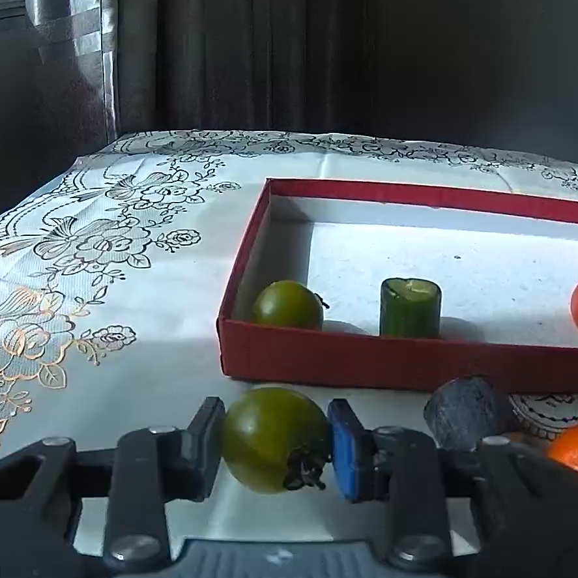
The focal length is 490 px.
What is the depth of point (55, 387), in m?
0.221
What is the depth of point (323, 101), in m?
1.139
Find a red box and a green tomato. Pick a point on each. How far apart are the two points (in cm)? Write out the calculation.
Red box: pixel (253, 352), depth ≈ 21.7 cm
Green tomato: pixel (286, 303), depth ≈ 22.9 cm
Offset across the image ≈ 2.6 cm
Depth offset = 22.9 − 21.7 = 1.2 cm
Straight-line distance = √(offset across the image² + depth offset²) = √(2.6² + 1.2²) = 2.9 cm
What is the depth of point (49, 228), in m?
0.377
